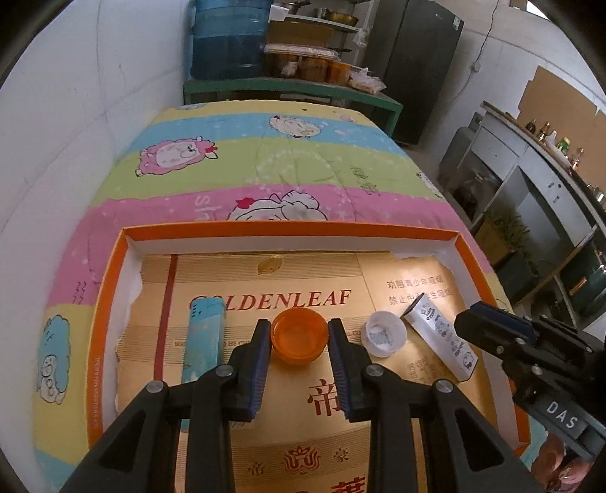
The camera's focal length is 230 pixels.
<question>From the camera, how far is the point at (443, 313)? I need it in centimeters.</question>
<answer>17.0 centimeters.</answer>
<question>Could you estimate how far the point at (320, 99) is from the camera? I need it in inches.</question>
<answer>52.8 inches.</answer>
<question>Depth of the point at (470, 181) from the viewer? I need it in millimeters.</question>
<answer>1138 millimeters.</answer>
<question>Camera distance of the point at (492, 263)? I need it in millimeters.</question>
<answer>936 millimeters.</answer>
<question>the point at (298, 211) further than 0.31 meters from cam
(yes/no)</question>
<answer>No.</answer>
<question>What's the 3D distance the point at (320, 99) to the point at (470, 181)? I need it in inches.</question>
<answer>42.9 inches.</answer>
